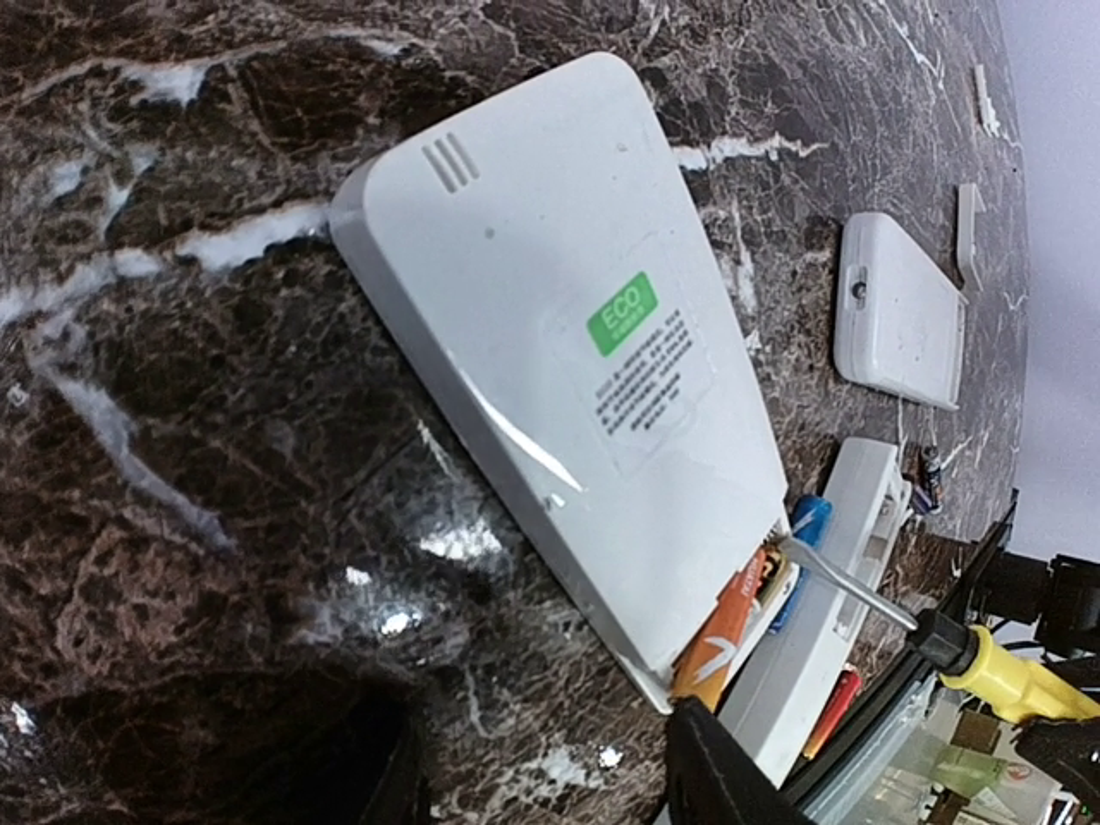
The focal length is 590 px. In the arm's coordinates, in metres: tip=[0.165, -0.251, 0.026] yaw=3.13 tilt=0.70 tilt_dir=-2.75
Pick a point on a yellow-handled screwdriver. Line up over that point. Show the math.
Yellow-handled screwdriver: pixel (987, 662)
Where the gripper would land: (496, 685)
Gap right in the picture ≈ 0.106 m
Gap up in the picture ≈ -0.018 m (measured parallel to the ground, though from here the point appears above the landing spot)
Picture right, in the arm's axes = (cos(yaw), sin(yaw)) = (cos(3.13), sin(3.13)) = (-1.000, 0.012)
Picture up, in the arm's axes = (-sin(yaw), cos(yaw)) = (-0.012, -1.000)
Move = gap right × picture right + gap up × picture up = 0.106 × (-1.000, 0.012) + (-0.018) × (-0.012, -1.000) = (-0.106, 0.019) m
New position = tip + move = (0.165, -0.251) + (-0.106, 0.019) = (0.059, -0.232) m
Distance to move = √((-0.106)² + 0.019²) = 0.108 m
Lined up before moving (within 0.02 m)? 0.108 ≥ 0.02, so no
